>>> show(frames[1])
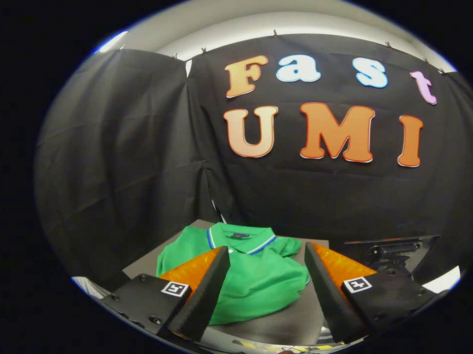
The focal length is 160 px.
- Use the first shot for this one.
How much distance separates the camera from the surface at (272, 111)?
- Close to 0.751 metres.
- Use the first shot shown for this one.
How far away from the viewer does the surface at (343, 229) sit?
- 0.710 metres.
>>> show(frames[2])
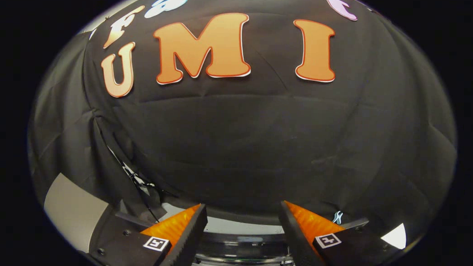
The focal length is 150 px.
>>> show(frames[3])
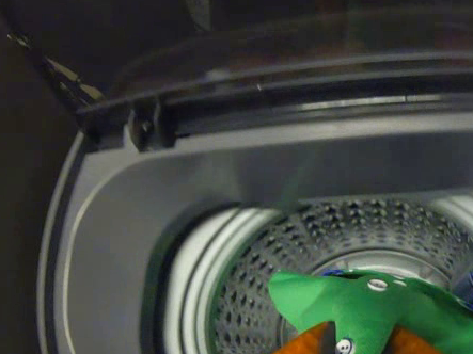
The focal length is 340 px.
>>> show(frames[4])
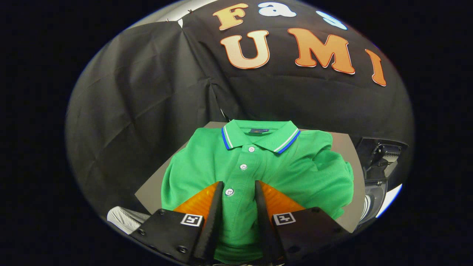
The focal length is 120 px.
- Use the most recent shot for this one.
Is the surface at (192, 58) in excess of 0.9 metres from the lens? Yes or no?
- No.
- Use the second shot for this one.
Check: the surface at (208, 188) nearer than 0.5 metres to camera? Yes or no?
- No.
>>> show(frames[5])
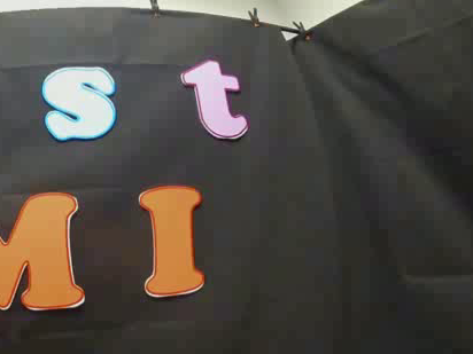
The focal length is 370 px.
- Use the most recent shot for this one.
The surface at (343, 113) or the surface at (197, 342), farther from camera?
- I think the surface at (343, 113).
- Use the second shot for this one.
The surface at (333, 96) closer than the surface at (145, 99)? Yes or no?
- Yes.
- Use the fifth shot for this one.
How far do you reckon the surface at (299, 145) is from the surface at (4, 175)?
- Close to 0.928 metres.
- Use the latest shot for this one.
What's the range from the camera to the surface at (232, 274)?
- The surface at (232, 274) sits about 1.001 metres away.
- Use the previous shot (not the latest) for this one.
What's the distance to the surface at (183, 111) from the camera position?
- 0.659 metres from the camera.
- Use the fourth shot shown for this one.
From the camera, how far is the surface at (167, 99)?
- 0.562 metres from the camera.
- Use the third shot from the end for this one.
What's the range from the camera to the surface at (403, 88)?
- 0.190 metres or so.
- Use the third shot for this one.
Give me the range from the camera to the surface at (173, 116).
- About 0.255 metres from the camera.
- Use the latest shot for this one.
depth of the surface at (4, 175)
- The surface at (4, 175) sits about 0.786 metres away.
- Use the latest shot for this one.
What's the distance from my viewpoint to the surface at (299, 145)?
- 1.263 metres.
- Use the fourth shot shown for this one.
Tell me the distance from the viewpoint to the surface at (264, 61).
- About 0.568 metres.
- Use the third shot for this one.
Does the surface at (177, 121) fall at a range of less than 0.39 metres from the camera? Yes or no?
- Yes.
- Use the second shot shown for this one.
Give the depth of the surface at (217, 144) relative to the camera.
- I'd say 0.661 metres.
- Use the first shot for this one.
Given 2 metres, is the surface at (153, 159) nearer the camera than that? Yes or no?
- Yes.
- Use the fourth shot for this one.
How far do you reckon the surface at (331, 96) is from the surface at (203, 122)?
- Somewhere around 0.868 metres.
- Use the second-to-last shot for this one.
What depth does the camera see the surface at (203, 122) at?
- That's 0.797 metres.
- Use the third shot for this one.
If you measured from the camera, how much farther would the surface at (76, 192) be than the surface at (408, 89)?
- Just about 0.056 metres.
